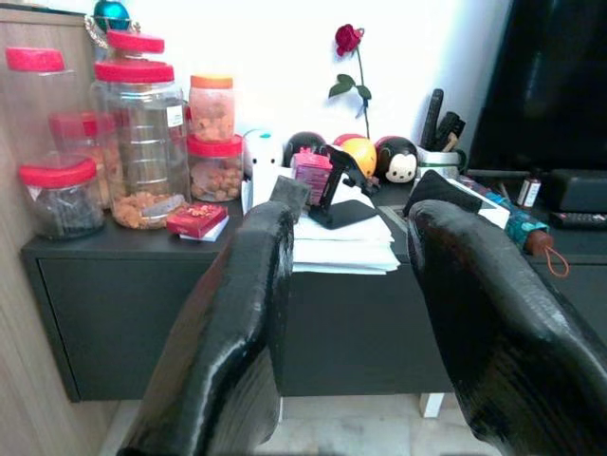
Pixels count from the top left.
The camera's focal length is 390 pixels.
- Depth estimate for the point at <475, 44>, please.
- 0.847 m
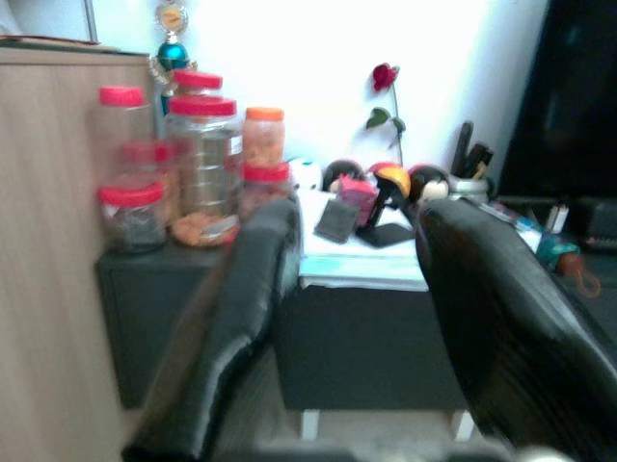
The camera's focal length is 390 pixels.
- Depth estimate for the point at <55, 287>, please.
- 0.528 m
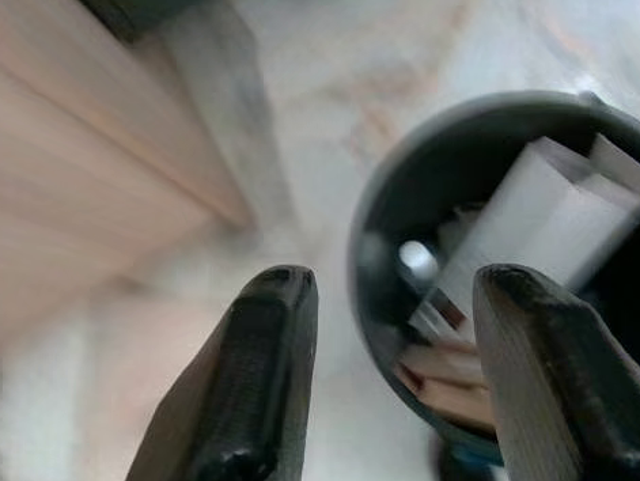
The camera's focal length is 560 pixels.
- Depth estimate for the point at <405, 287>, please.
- 0.565 m
